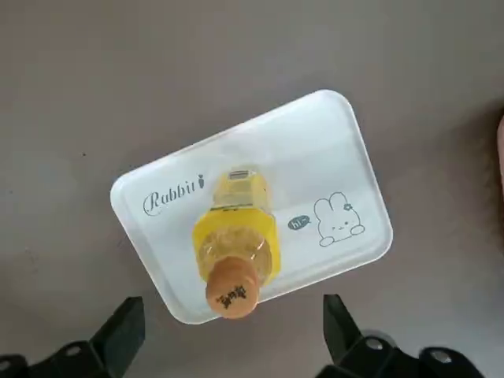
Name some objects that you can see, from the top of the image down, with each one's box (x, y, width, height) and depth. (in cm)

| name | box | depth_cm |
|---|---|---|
| white rectangular tray | [110, 90, 282, 234] | 38.0 |
| yellow bottle | [193, 169, 87, 150] | 18.7 |

